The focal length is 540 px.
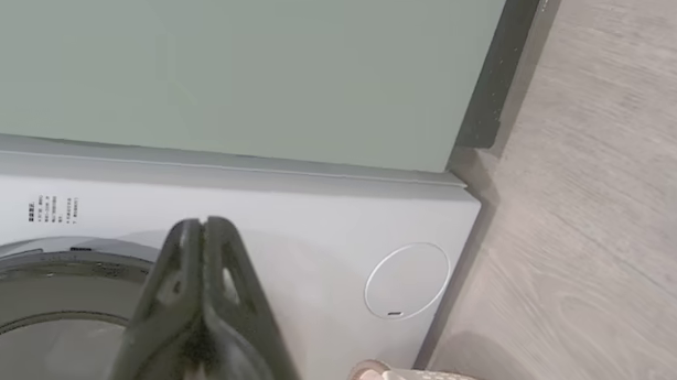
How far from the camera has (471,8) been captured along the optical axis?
24.19 inches

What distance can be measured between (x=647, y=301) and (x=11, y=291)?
0.61m

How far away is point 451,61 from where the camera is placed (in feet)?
2.07

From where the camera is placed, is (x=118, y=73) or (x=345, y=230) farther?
(x=345, y=230)

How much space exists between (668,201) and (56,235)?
58.1cm

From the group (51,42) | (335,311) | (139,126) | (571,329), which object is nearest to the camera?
(51,42)

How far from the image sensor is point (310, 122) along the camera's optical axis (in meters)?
0.59

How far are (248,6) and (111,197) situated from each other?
0.23 meters

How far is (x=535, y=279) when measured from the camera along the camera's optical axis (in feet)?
2.27

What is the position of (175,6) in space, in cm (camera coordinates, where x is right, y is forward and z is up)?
(-14.9, 48.5, 17.2)

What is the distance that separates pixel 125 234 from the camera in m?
0.54

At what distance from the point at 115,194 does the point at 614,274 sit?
50.3 centimetres

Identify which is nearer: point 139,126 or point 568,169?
point 139,126

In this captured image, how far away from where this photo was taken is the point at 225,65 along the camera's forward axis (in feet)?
1.73

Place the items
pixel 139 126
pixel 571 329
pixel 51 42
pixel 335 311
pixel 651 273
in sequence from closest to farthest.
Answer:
1. pixel 51 42
2. pixel 139 126
3. pixel 651 273
4. pixel 571 329
5. pixel 335 311

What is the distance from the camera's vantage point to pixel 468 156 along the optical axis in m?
0.81

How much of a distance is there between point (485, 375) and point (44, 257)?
0.56m

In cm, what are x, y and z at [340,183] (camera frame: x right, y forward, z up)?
(0.1, 64.3, 0.7)

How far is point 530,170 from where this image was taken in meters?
0.71

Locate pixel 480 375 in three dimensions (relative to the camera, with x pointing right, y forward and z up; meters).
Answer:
(0.176, 0.750, -0.238)

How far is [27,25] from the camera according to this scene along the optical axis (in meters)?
0.44

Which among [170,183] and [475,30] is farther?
[475,30]

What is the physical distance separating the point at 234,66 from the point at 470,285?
44.9 cm
